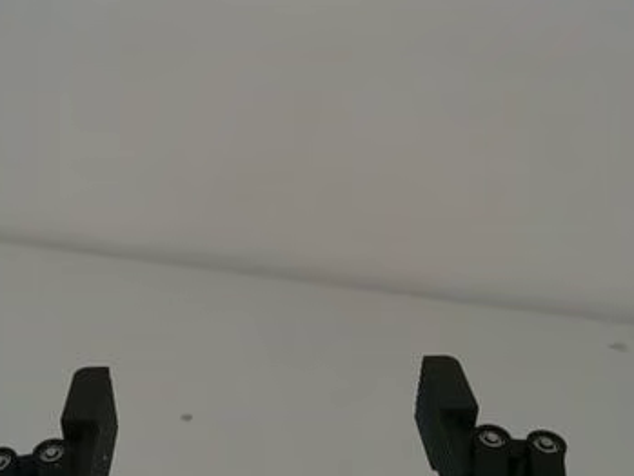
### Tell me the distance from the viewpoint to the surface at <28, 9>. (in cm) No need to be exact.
41cm

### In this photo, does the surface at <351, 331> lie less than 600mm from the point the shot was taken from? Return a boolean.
true

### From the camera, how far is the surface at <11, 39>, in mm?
420mm

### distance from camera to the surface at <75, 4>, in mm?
402mm

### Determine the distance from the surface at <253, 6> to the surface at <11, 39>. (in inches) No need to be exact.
6in

